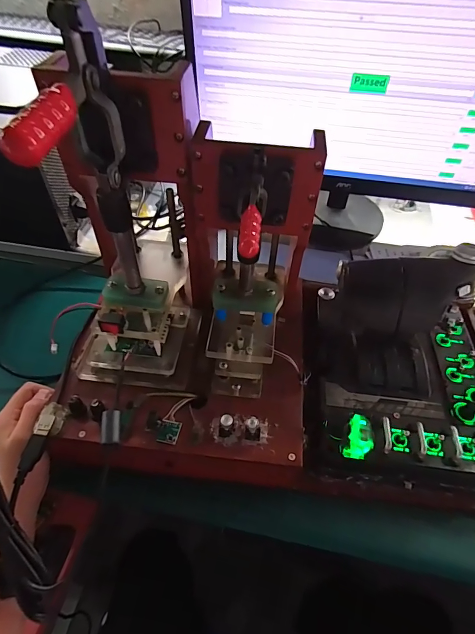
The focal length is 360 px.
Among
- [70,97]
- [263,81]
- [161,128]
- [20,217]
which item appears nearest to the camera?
[70,97]

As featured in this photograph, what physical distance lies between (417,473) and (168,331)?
0.944 feet

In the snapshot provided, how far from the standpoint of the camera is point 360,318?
41.0 cm

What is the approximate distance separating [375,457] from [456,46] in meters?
0.489

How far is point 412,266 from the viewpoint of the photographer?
0.404 meters

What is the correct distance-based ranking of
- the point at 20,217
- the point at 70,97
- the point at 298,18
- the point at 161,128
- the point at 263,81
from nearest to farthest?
1. the point at 70,97
2. the point at 161,128
3. the point at 298,18
4. the point at 263,81
5. the point at 20,217

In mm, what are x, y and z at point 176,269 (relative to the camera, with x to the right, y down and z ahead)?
(-69, -53, 420)

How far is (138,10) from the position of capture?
0.694 metres

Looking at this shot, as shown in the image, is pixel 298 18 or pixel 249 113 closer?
pixel 298 18

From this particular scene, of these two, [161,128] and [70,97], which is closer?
[70,97]

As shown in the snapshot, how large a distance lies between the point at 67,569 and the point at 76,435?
35.7 centimetres

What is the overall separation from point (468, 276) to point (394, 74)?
287 mm

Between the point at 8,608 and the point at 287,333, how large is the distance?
14.43 inches

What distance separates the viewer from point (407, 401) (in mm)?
382

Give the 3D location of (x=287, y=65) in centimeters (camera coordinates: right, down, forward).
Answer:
(6.8, -33.7, 50.5)

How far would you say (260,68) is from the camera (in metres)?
0.515

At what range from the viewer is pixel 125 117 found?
26.6 cm

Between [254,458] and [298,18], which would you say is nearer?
[254,458]

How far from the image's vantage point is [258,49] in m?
0.497

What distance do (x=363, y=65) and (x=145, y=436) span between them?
1.718 feet

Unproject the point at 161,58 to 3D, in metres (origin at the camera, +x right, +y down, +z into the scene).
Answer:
(-0.127, -0.428, 0.628)

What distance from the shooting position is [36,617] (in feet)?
0.943

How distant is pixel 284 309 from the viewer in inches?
17.61
